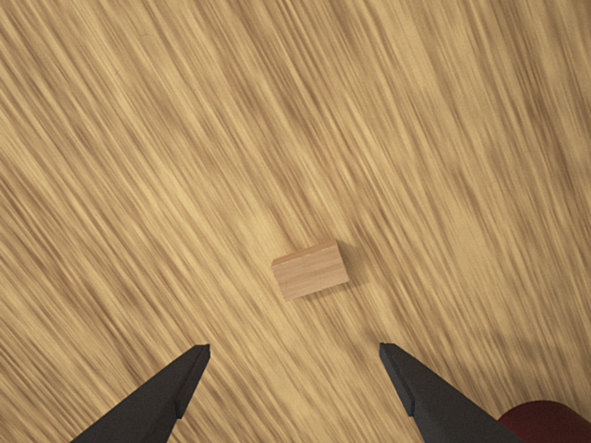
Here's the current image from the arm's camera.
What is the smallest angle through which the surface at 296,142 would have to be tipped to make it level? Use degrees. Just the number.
0
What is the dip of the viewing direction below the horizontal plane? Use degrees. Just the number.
78
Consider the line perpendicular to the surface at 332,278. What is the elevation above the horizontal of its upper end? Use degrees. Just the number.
90
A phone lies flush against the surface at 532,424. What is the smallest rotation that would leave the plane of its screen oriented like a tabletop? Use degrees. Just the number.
83
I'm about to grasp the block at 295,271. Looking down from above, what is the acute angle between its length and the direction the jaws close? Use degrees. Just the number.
20
